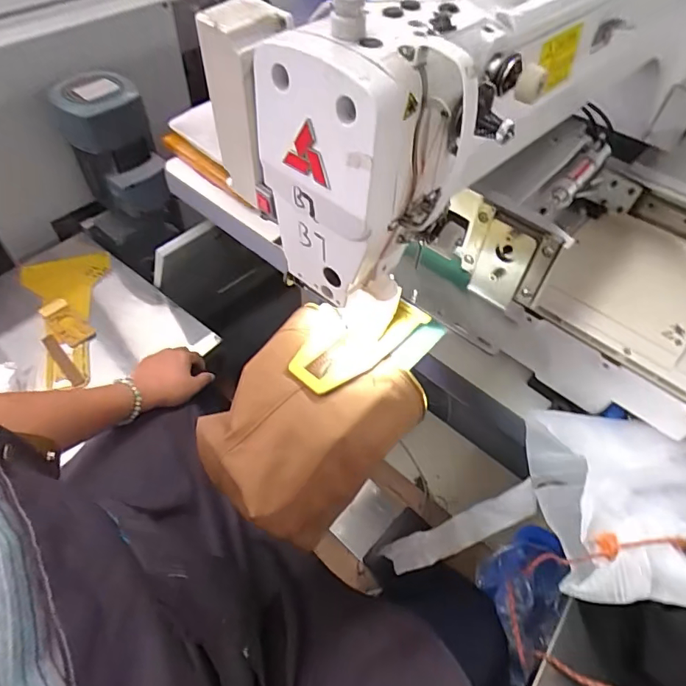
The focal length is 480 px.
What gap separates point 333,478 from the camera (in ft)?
1.470

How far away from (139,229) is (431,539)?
3.074 feet

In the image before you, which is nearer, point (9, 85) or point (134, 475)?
point (134, 475)

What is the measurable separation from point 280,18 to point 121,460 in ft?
1.661

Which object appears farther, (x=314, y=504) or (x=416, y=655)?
(x=416, y=655)

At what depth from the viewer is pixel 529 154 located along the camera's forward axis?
450 mm

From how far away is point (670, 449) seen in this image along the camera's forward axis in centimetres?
48.6

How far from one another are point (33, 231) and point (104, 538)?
1.042 m

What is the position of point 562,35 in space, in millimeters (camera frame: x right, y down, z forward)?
(155, -217, 343)

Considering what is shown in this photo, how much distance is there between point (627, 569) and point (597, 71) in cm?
45.0

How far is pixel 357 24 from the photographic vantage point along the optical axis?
0.257m

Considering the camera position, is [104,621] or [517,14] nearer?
[104,621]

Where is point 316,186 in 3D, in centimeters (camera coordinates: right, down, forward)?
(-1.6, -9.5, 29.6)

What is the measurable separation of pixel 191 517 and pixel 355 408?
1.020ft

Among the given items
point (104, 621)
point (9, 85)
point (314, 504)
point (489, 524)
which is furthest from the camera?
point (9, 85)

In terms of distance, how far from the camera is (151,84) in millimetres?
1085

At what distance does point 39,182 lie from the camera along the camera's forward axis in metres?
1.018

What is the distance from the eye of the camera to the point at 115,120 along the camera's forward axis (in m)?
0.895

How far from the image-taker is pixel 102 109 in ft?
2.919

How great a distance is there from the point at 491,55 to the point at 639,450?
1.301ft

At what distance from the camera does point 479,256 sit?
1.504 feet

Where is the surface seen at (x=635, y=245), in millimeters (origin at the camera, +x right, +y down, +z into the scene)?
(346, -115, 573)

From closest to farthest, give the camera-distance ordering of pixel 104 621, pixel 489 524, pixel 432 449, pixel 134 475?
pixel 104 621
pixel 489 524
pixel 134 475
pixel 432 449
